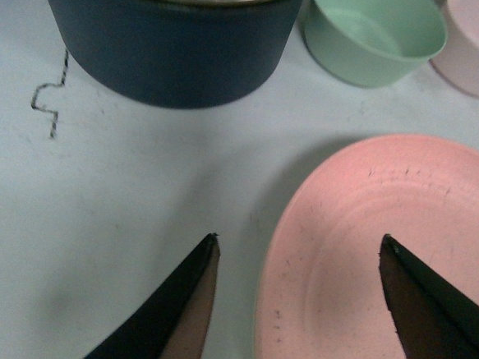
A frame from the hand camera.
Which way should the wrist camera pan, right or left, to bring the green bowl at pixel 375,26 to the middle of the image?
right

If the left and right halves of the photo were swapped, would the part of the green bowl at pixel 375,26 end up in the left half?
yes

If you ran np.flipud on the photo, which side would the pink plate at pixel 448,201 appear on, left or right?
right

